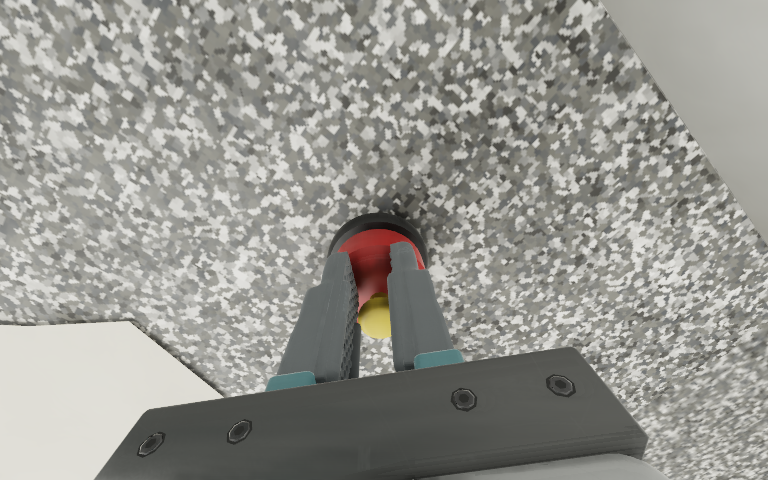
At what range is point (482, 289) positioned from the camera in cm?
21.5

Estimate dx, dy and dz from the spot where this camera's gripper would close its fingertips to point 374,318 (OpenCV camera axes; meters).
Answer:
(0.001, 0.021, -0.012)

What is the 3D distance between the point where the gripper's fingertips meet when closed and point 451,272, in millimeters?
76

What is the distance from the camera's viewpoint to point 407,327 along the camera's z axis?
0.091m

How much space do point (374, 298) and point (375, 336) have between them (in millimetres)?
19

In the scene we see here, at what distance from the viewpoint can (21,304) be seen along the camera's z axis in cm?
20.4

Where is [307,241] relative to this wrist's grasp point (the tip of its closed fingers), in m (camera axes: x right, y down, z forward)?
(-0.044, -0.015, 0.041)

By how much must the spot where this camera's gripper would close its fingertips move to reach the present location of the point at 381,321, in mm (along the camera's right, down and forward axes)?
(4, 22, -12)

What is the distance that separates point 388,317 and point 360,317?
13 millimetres

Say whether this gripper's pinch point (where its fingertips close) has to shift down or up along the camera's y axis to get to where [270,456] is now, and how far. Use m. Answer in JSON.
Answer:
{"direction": "down", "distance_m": 0.022}

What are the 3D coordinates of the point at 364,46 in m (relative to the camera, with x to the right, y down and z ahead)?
(-0.010, -0.097, 0.151)

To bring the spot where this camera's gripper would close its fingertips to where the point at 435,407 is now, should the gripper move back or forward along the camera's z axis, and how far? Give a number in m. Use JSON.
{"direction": "back", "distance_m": 0.097}

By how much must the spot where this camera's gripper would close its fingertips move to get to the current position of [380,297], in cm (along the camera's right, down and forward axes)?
(0.4, 1.1, -1.0)

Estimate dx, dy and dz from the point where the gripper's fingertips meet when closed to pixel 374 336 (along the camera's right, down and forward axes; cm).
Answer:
(0.1, 3.1, -0.8)

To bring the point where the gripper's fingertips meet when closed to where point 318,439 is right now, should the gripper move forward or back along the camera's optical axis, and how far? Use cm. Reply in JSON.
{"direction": "back", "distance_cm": 9.9}

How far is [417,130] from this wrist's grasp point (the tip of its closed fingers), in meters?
0.083

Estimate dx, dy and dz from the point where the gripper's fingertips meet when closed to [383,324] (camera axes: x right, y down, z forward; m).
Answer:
(0.005, 0.024, -0.011)

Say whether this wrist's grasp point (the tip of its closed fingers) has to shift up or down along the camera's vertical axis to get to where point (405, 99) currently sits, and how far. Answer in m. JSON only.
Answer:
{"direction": "up", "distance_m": 0.092}

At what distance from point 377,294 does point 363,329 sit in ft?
0.064

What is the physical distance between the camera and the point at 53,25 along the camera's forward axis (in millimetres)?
142
